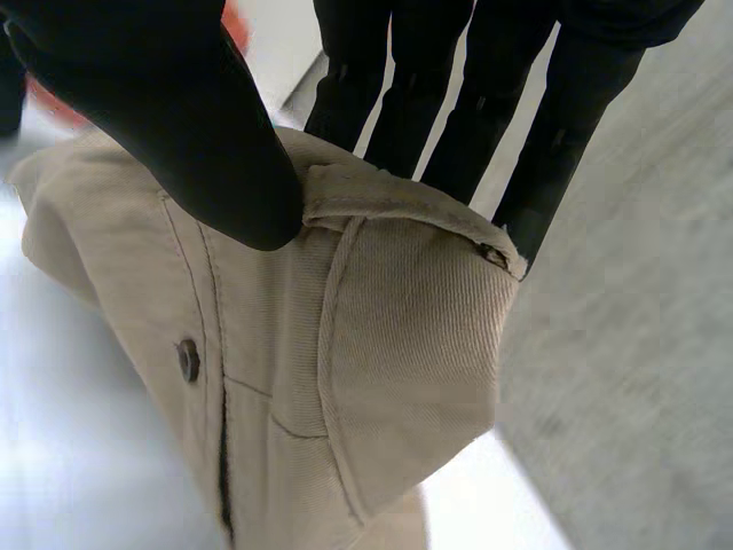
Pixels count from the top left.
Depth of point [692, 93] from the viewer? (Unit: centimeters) Approx. 51.5 cm.
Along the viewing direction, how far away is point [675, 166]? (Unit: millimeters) Approx. 522 mm.
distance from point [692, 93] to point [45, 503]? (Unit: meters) Approx. 0.697 m.
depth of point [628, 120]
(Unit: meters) Approx. 0.556 m.
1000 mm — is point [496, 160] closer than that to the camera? Yes.
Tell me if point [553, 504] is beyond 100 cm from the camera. No.
